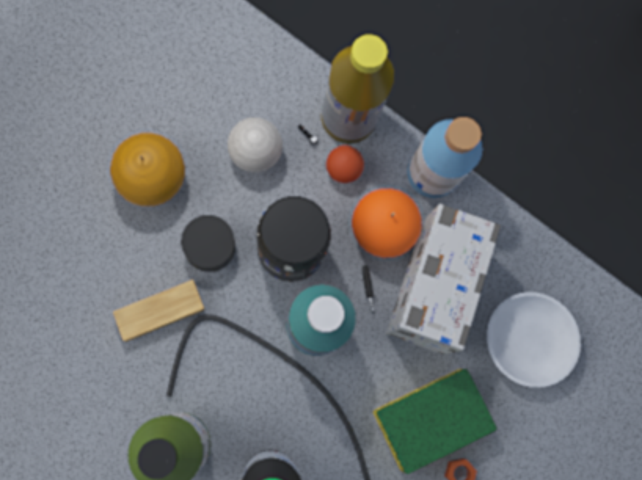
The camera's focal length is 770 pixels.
<question>Depth of the block at column 159, row 311 from the viewer?</question>
<answer>approximately 76.2 centimeters</answer>
<question>i need the depth for the bowl at column 534, row 339</question>
<answer>approximately 80.0 centimeters</answer>
<question>Does the ball at column 344, row 163 lie beyond 30 centimeters of the camera? True or false?</question>
<answer>true</answer>
<question>What depth would a depth sensor at the camera report for the box at column 445, row 280?</question>
<answer>approximately 72.5 centimeters</answer>
<question>If I'm looking through this camera, how far away is the point at column 605, row 250?</question>
<answer>approximately 177.6 centimeters</answer>
